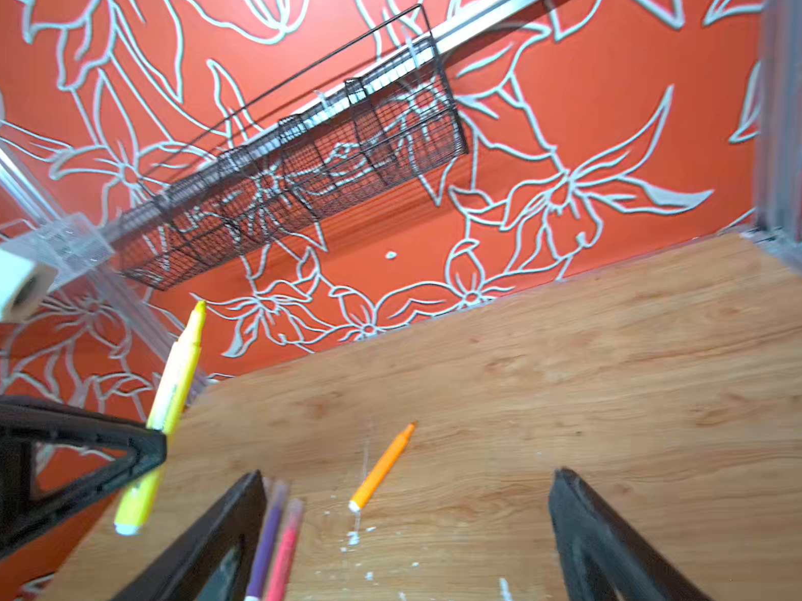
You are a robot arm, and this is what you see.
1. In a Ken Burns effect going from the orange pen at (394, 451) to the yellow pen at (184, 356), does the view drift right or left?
left
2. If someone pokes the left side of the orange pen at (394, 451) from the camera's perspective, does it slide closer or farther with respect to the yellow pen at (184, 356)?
farther
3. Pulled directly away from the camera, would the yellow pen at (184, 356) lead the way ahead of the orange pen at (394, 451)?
no
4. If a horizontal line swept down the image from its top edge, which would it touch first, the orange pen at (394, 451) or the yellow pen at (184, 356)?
the yellow pen
